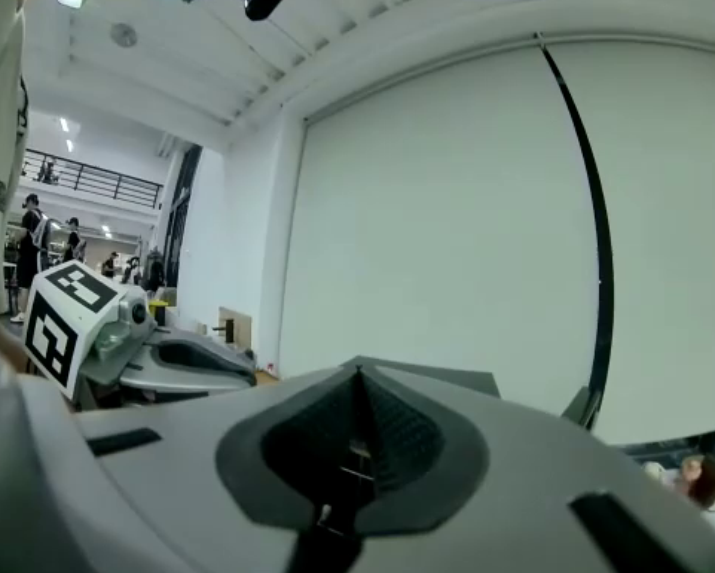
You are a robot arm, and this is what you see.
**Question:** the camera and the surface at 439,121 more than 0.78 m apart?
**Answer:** yes

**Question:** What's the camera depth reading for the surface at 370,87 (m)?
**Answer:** ~1.26 m

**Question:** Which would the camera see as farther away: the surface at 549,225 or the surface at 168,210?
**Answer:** the surface at 168,210

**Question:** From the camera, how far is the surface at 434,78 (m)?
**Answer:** ~1.01 m

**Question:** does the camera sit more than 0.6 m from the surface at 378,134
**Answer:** yes

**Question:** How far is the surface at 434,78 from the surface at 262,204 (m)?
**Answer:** ~1.53 m

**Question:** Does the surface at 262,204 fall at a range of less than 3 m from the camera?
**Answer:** yes

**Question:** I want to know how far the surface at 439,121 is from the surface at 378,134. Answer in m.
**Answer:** ~0.40 m

